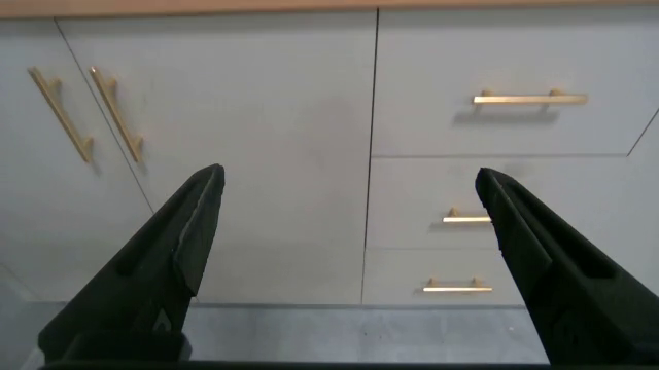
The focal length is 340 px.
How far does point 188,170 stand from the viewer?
537 millimetres

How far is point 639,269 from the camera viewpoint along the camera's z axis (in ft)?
2.275

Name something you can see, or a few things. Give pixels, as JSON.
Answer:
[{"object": "drawers", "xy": [505, 103]}]
